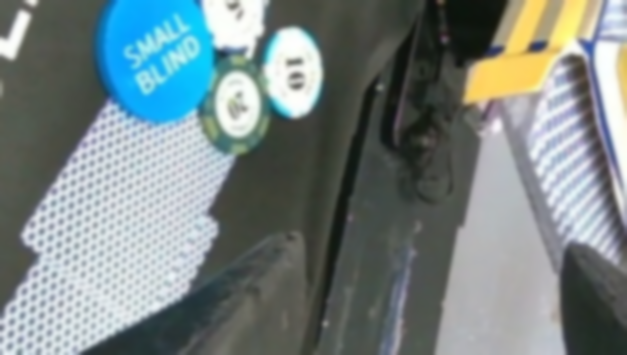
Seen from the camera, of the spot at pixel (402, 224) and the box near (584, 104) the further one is the spot at pixel (402, 224).
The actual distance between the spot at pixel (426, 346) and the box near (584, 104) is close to 35.5 cm.
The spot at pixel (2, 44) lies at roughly 24.8 cm from the camera.
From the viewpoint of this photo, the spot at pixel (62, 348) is 27.1 cm away.
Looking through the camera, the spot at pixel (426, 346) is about 47.6 cm away.
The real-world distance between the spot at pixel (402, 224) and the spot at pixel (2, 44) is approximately 25.3 cm.
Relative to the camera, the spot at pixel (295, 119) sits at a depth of 36.1 cm.
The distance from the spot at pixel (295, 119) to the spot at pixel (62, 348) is 14.1 cm.
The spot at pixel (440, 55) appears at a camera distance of 45.7 cm.
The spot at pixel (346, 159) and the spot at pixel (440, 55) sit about 10.2 cm from each other.
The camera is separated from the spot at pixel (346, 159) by 40.2 cm.
